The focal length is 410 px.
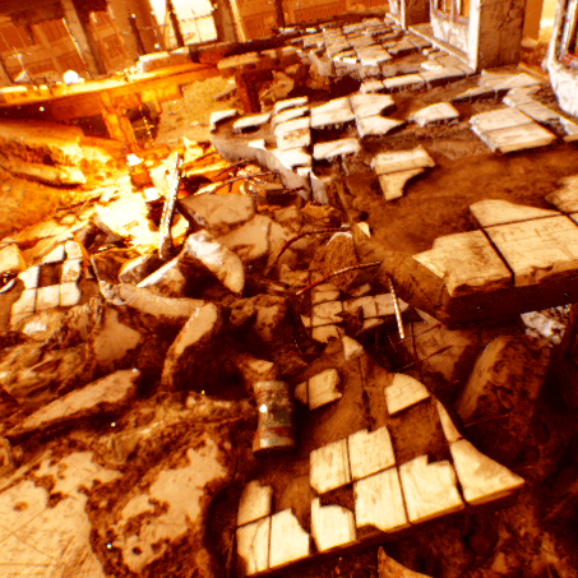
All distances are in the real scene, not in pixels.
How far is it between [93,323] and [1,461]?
2.12 meters

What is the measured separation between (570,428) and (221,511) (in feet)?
14.6

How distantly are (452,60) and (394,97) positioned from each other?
1.70 meters

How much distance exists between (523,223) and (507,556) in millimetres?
4031

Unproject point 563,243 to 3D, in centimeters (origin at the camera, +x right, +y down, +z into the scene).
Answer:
(170, -28, 239)

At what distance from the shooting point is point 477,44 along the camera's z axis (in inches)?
211

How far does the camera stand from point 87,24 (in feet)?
48.5

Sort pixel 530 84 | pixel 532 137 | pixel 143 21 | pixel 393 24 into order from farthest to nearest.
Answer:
pixel 143 21 > pixel 393 24 > pixel 530 84 > pixel 532 137

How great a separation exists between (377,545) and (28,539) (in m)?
3.84

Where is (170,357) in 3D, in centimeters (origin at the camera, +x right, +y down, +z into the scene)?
(-164, 98, 591)

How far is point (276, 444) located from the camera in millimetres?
4750

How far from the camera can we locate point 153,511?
4.79 metres

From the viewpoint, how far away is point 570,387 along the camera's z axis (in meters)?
4.61

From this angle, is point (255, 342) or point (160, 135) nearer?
point (255, 342)

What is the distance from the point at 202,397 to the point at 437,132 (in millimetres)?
4592

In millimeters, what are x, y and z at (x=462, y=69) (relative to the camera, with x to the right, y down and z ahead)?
(2557, -3203, 5803)

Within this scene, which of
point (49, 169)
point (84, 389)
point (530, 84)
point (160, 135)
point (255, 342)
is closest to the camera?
point (530, 84)

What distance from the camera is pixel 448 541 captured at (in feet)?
15.4

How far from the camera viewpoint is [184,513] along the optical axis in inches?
191

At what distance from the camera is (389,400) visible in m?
4.59

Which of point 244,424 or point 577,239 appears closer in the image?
point 577,239

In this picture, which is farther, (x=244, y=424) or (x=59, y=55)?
(x=59, y=55)

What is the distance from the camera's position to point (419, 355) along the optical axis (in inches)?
250
